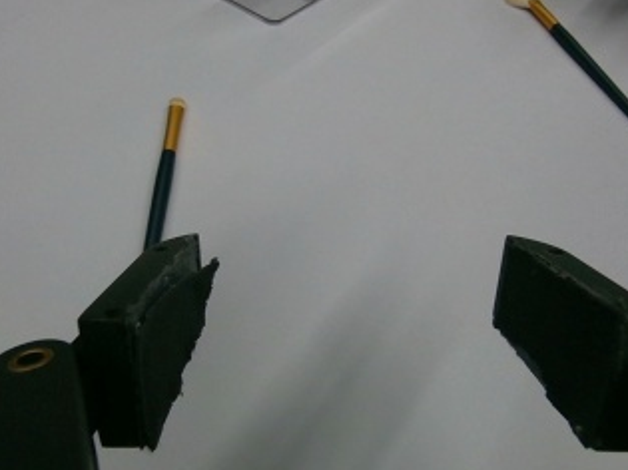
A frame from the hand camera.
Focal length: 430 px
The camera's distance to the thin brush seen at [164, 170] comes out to 22 cm.
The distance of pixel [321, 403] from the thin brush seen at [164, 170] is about 13 cm.
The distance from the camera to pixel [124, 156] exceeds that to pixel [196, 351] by 6 cm.
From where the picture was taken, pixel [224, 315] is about 18 cm away.
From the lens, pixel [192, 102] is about 25 cm away.
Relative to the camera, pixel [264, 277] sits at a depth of 19 cm.
